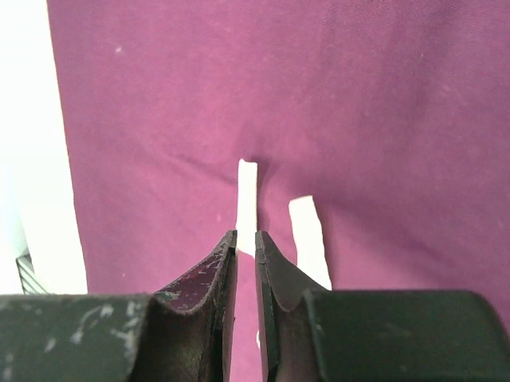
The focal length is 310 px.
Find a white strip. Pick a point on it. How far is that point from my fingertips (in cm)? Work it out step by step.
Where the fingertips would meet: at (247, 236), depth: about 14.9 cm
White strip: at (307, 228), depth: about 18.3 cm
Forward = object depth - fingertip depth = 18.3 - 14.9 = 3.4 cm
Right of the fingertips: about 3.4 cm
Down from the fingertips: about 0.0 cm
Straight-line distance = sqrt(forward^2 + right^2 + down^2) = sqrt(3.4^2 + 3.4^2 + 0.0^2) = 4.8 cm
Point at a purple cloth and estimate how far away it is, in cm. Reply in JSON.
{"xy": [367, 105], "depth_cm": 14.7}
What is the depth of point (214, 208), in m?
0.23
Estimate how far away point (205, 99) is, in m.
0.20
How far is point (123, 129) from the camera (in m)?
0.27
